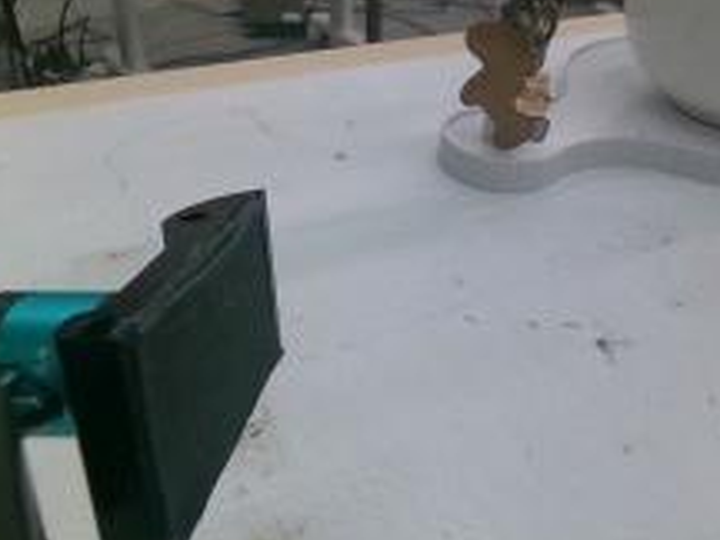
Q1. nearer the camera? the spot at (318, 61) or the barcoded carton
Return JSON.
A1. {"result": null}

